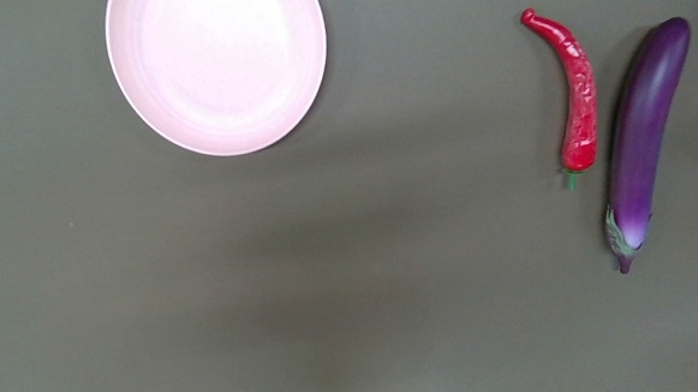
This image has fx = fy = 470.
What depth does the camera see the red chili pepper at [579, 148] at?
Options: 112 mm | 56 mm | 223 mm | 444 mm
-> 444 mm
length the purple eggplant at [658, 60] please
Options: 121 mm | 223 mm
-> 223 mm
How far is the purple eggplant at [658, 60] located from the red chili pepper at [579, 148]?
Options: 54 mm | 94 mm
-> 94 mm
